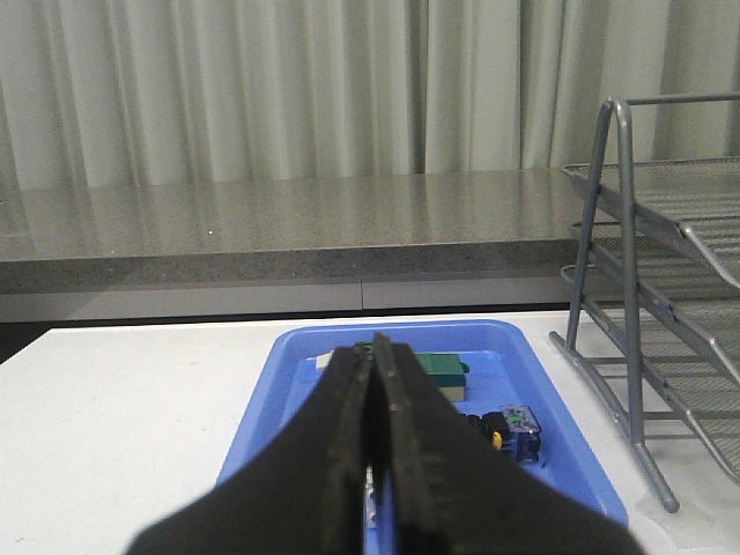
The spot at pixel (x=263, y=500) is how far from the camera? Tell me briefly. It's about 6.6 centimetres away.
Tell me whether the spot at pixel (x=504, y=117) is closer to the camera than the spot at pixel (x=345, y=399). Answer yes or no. no
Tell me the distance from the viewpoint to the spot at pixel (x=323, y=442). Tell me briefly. The camera is 7.9 centimetres from the spot at pixel (x=323, y=442).
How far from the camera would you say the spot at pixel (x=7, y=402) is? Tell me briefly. Approximately 58.5 centimetres.
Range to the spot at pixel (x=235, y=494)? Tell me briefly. 6.7 centimetres.
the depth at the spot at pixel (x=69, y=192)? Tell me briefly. Its depth is about 125.7 centimetres.
